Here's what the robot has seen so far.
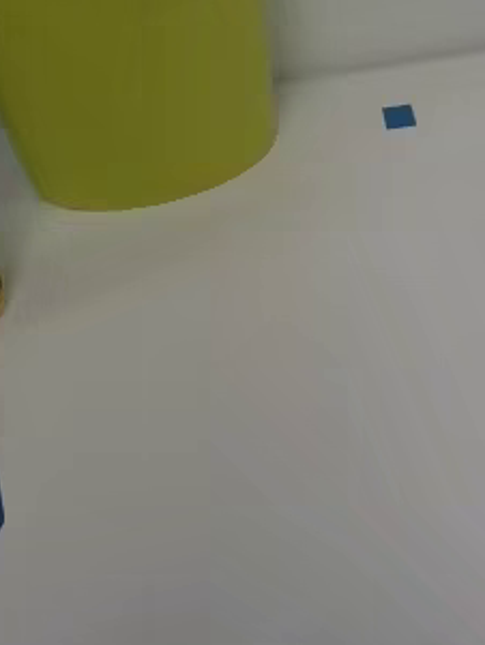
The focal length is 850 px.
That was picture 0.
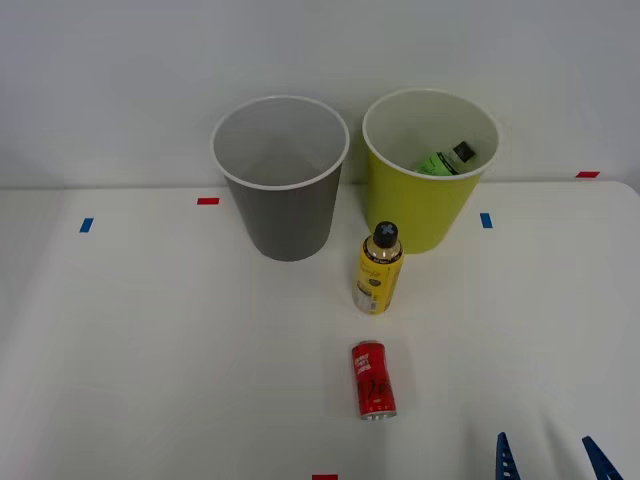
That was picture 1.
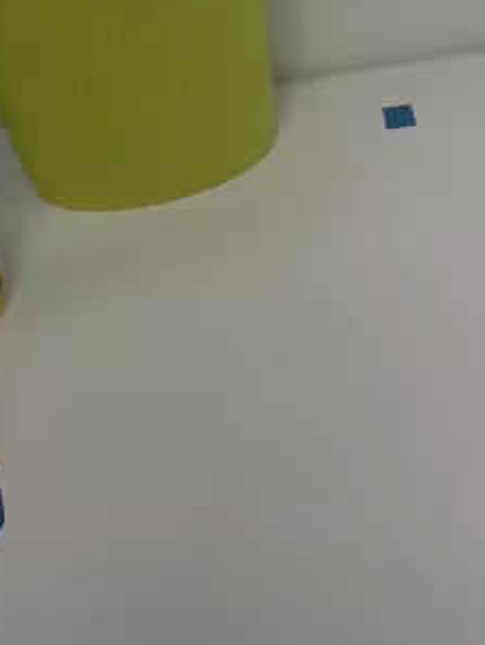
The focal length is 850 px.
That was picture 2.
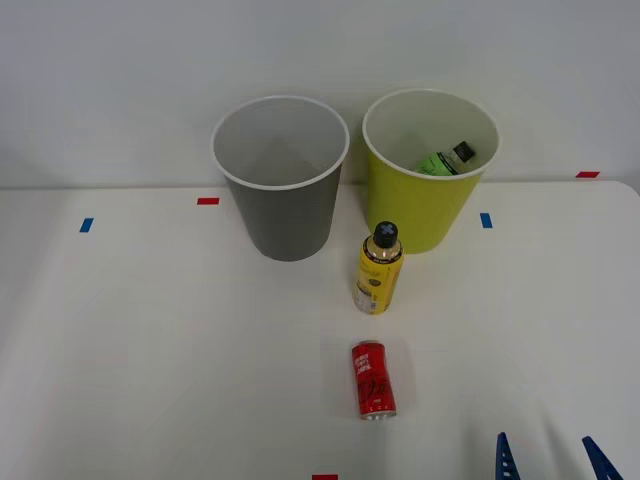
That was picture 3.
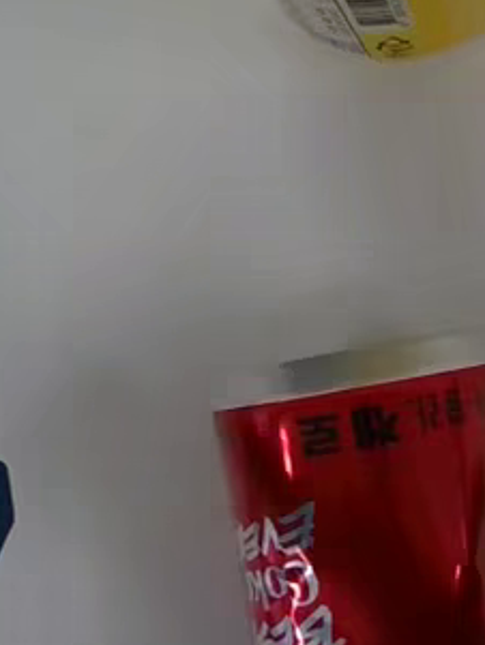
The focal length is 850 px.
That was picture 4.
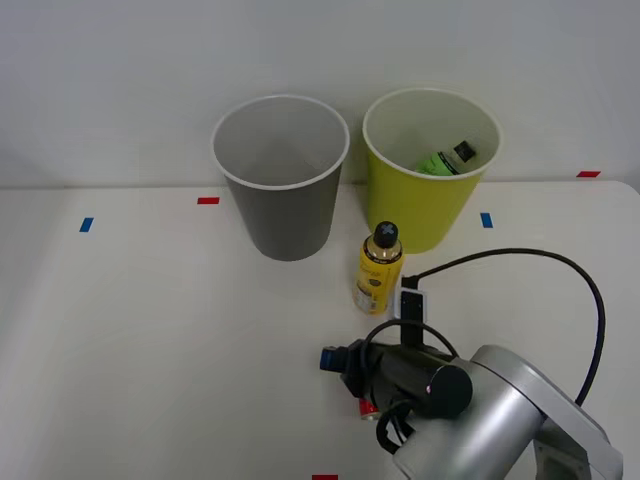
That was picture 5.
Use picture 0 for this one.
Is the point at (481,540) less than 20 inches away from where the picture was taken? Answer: Yes.
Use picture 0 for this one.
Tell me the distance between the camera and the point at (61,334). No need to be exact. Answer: 15 inches from the camera.
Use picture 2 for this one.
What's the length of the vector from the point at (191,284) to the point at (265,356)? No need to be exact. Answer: Estimated: 3 inches.
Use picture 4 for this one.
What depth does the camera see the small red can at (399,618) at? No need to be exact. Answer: Depth: 5 inches.
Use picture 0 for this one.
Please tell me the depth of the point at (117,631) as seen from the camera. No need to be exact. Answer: 10 inches or so.
